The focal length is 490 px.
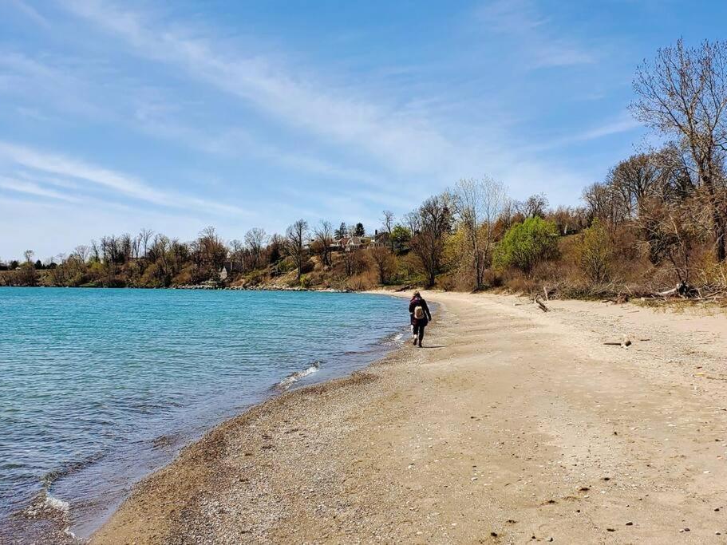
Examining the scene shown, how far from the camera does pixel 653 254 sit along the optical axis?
3482cm

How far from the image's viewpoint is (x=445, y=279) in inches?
3097

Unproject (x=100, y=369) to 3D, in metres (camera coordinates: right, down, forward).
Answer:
(-9.90, 3.67, 18.41)

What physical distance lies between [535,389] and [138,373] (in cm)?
1359

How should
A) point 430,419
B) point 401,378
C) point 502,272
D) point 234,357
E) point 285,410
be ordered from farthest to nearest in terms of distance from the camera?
point 502,272, point 234,357, point 401,378, point 285,410, point 430,419

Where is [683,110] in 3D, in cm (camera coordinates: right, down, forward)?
(1749, -885, 2719)

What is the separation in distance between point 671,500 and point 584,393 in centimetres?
478

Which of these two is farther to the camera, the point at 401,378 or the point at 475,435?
the point at 401,378

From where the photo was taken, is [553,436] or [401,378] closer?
[553,436]

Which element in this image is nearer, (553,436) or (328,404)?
(553,436)

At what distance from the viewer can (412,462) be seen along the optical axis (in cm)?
711

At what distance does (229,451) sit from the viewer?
8.67 meters

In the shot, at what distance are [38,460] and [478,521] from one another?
809cm

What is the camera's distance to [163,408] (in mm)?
12514

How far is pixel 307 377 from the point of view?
16.0 metres

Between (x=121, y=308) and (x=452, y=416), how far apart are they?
62.1 meters

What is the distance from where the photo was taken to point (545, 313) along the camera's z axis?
30.0 metres

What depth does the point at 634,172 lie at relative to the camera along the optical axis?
224 ft

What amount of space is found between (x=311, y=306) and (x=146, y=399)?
149ft

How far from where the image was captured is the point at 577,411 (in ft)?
28.6

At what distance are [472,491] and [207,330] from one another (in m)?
29.3

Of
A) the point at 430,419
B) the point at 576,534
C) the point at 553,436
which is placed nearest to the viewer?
the point at 576,534

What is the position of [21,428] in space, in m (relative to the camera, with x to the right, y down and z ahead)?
(-7.67, 3.50, 10.97)
